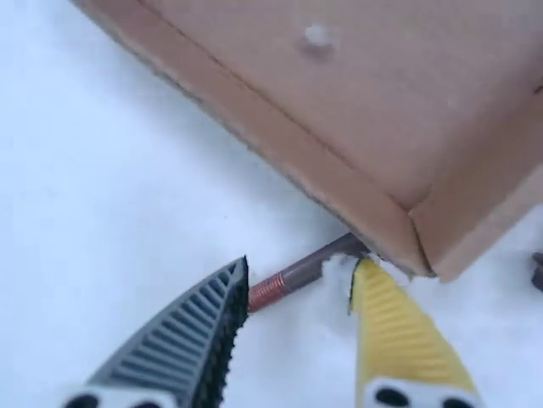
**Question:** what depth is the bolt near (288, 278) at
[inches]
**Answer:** ~5.7 in

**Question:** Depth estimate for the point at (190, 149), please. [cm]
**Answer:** ~15.2 cm

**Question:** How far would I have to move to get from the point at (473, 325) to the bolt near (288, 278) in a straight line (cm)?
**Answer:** ~6.9 cm

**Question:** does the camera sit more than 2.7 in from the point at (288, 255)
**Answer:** Yes

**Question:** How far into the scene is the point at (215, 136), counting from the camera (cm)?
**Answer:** ~14.9 cm

